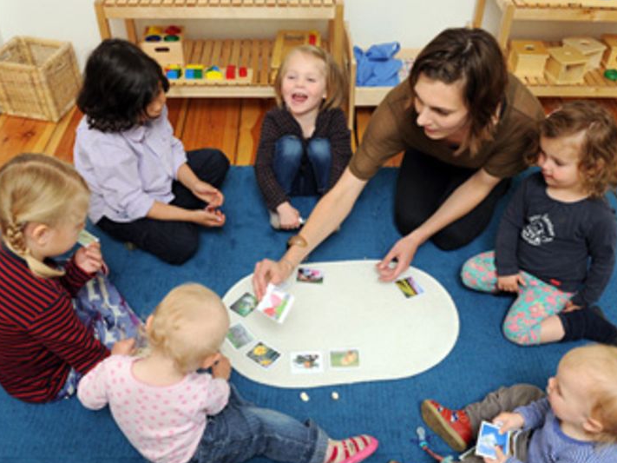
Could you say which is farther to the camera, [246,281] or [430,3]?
[430,3]

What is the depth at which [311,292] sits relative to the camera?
2.62 meters

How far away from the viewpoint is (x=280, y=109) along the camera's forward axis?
117 inches

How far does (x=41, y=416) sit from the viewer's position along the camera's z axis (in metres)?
2.22

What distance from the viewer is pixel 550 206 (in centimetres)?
238

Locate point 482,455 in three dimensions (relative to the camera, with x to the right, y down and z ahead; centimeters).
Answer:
(53, 68, 189)

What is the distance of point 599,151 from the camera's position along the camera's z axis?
2.17 metres

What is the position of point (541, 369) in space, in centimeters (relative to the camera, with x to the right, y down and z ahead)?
(90, 53, 238)

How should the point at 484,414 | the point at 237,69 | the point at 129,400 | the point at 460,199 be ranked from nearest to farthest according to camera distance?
the point at 129,400
the point at 484,414
the point at 460,199
the point at 237,69

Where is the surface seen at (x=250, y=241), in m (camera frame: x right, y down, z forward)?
(-0.27, 0.05, 2.94)

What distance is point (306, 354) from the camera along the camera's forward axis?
7.83 feet

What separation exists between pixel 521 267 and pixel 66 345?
1.75 m

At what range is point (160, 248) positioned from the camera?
9.01 feet

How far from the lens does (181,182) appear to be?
296 cm

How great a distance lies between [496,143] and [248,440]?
1443 mm

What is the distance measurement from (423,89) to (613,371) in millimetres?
1023

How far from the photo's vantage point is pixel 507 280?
2.52 m

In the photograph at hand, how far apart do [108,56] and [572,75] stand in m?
2.60

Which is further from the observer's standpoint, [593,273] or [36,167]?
[593,273]

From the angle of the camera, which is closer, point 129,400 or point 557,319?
point 129,400

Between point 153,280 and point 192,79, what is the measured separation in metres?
1.38

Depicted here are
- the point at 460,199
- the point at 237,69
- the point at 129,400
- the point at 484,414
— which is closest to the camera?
the point at 129,400

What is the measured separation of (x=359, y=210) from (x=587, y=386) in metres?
1.63
